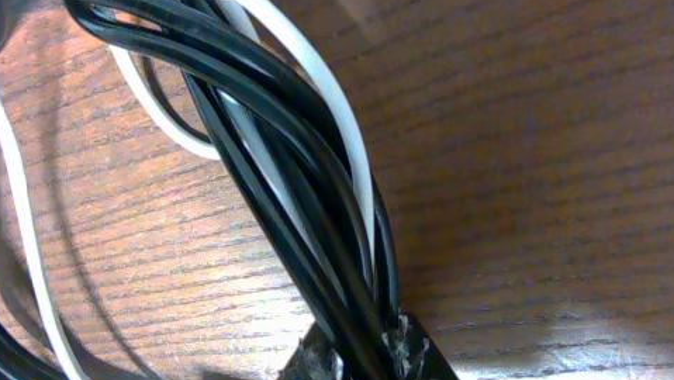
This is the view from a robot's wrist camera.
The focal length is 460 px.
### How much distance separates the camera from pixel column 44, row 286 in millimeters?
Approximately 123 mm

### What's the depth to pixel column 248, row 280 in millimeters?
Approximately 105 mm

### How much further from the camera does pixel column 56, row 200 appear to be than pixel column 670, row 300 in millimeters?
Approximately 43 mm

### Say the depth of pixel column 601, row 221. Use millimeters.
Approximately 77 mm

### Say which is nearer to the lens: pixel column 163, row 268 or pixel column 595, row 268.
Pixel column 595, row 268

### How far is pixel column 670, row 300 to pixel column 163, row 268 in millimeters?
Approximately 107 mm

